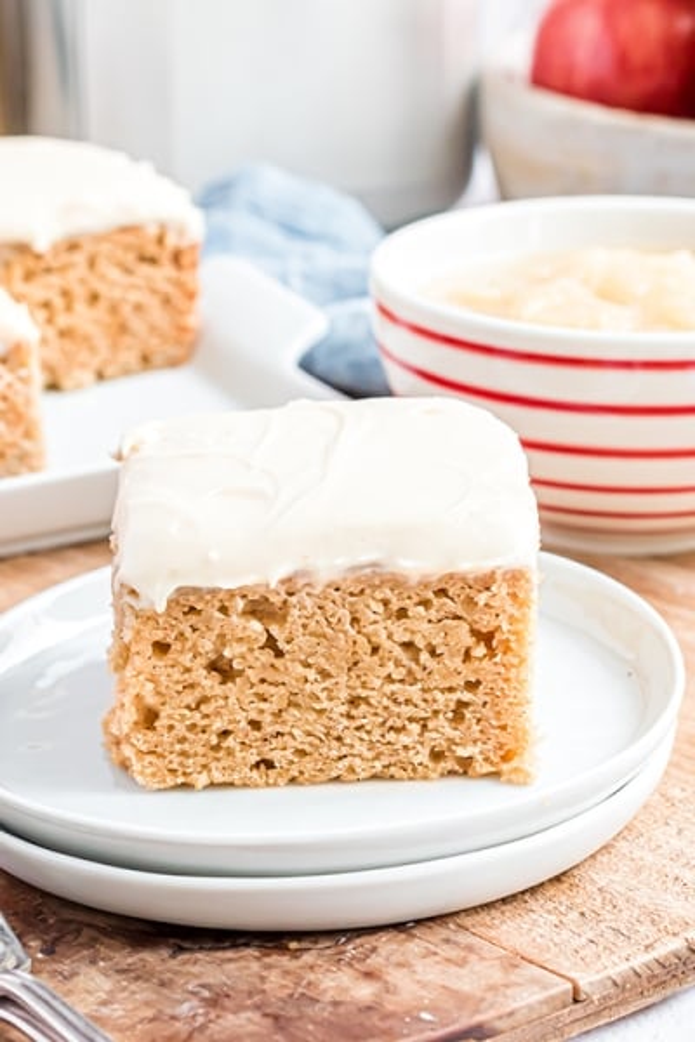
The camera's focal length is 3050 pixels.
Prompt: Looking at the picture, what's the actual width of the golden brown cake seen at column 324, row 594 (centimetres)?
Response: Approximately 7.1 cm.

